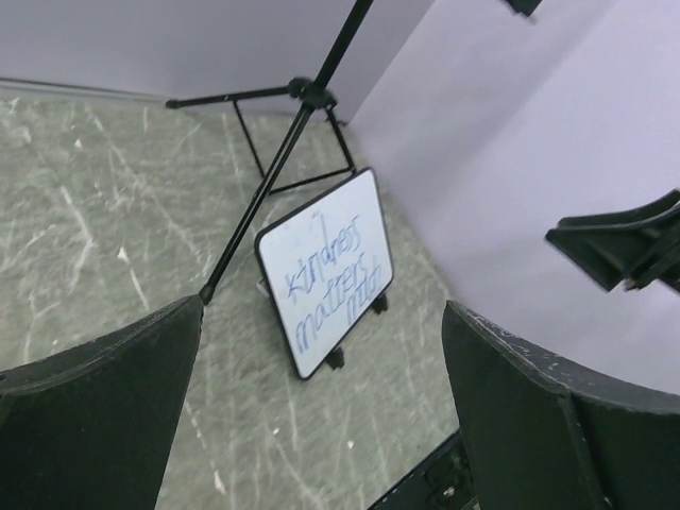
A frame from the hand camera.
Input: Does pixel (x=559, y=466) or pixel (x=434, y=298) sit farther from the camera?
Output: pixel (x=434, y=298)
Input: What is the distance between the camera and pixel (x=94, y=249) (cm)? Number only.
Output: 51.6
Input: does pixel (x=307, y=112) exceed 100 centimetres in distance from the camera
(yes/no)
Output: no
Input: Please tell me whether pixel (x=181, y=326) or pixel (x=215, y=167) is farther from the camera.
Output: pixel (x=215, y=167)
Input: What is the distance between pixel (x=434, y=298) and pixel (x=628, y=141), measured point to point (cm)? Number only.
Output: 42.1
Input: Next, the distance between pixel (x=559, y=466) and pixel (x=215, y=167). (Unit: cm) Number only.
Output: 71.6
